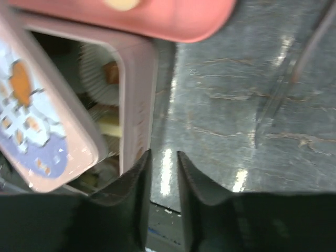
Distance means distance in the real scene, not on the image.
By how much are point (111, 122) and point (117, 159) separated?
5.2 centimetres

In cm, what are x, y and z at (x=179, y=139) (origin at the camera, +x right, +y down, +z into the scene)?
(1.3, 1.4, 22.4)

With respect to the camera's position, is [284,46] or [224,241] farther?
[284,46]

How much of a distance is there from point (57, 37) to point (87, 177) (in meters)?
0.179

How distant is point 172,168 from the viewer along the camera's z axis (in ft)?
0.817

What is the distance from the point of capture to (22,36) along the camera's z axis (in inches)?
6.15

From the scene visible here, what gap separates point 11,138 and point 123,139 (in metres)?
0.160

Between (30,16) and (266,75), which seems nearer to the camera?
(266,75)

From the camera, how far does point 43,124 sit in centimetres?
19.2

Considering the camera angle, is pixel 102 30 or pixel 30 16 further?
pixel 30 16

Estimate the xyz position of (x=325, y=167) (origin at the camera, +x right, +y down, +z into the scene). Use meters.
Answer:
(0.140, 0.036, 0.178)

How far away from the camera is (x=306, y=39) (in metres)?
0.142

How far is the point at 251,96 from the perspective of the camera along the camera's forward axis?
17.5 centimetres

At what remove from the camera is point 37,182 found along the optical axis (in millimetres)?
257

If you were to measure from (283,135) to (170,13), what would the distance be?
142mm

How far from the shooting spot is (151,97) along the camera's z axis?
0.666ft

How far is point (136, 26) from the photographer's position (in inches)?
6.87
